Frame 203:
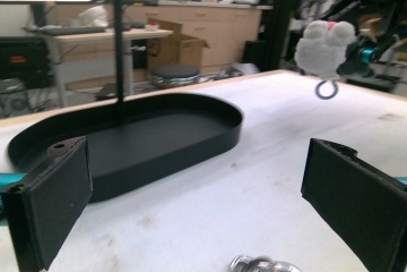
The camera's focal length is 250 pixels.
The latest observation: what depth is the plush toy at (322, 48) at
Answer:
26.3 cm
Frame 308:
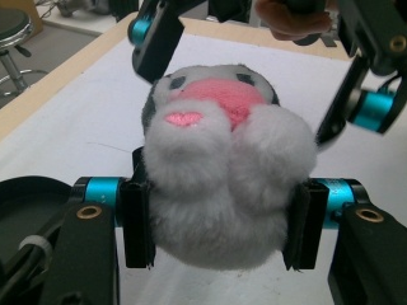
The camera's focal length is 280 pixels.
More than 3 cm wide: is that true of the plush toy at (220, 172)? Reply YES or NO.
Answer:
YES
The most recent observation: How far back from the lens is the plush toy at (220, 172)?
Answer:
6.7 cm
